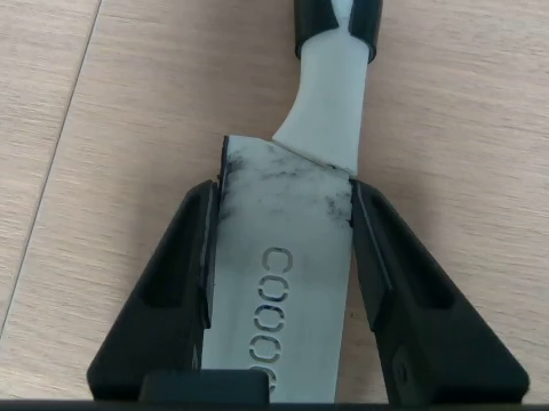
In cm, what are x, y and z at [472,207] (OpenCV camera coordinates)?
(7.0, 0.1, 13.4)

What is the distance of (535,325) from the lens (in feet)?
0.430

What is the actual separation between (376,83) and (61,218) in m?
0.126

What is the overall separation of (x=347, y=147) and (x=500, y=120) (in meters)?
0.059

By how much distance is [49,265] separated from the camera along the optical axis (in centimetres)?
13.1

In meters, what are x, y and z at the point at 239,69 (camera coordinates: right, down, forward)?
(-0.013, -0.051, 0.139)

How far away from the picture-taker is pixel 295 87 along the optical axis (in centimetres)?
14.0

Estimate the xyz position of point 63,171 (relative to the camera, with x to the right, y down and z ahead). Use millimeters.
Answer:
(-78, -12, 134)

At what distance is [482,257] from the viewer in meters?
0.132

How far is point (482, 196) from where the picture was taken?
0.134 meters

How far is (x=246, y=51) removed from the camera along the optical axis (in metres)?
0.139

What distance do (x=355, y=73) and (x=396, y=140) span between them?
0.028 meters

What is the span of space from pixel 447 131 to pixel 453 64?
2.6cm

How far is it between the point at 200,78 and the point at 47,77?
0.058 m

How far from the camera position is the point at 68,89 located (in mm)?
136

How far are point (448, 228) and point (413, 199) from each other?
16mm

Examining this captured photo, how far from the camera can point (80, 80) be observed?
5.36 inches

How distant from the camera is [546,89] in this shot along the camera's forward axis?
139mm
